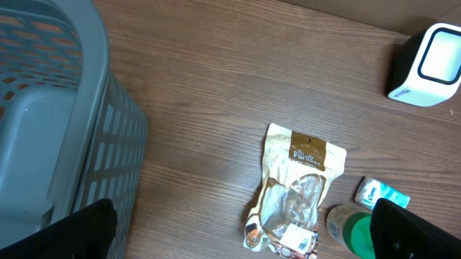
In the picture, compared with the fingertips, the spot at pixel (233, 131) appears higher.
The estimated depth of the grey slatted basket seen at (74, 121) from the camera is 15 cm.
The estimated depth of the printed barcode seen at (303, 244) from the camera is 39 cm.
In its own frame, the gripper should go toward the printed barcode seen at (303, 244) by 12 cm to the right and 27 cm down.
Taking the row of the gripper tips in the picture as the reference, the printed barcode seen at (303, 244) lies below it.
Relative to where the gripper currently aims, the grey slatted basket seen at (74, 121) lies 10 cm to the left and 1 cm up.
